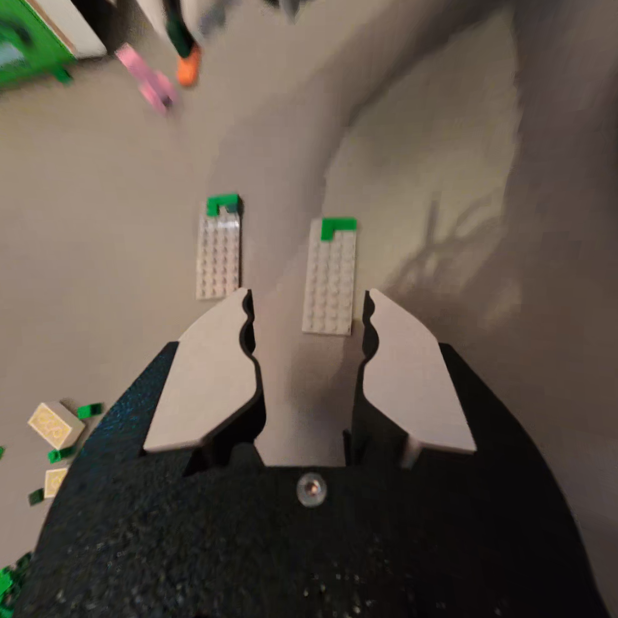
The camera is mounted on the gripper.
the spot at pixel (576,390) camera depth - 145 mm
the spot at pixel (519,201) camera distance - 171 mm
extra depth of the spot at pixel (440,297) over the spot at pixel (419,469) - 104 mm
